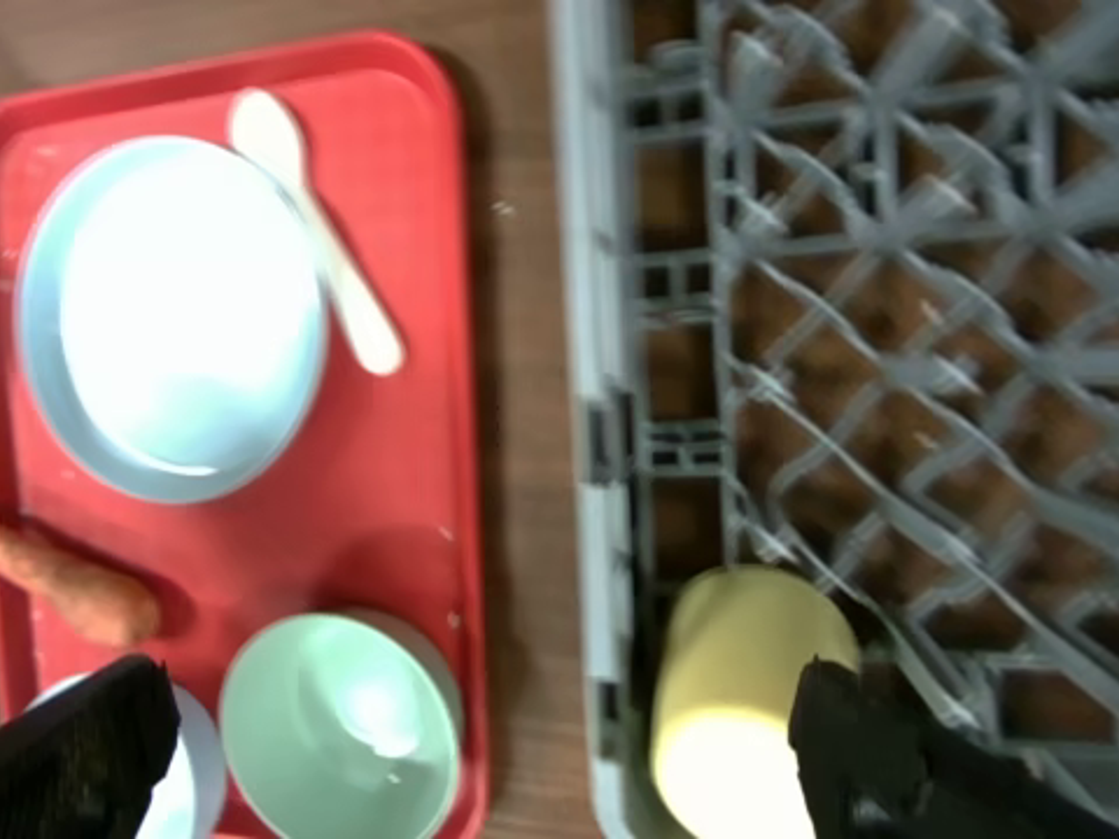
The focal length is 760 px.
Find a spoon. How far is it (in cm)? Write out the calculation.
Pixel: (264, 129)
Edge pixels: (240, 93), (400, 366)
Size in pixels = √((400 - 240)² + (366 - 93)²) = 316 px
Real size ≈ 15.8 cm
Depth = focal length × real size / size in pixels = 760 × 15.8 / 316 = 38.0 cm
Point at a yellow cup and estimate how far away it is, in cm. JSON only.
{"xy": [756, 621], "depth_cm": 26.5}
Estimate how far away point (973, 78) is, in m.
0.285
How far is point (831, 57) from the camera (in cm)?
28.7
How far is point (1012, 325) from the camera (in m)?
0.292
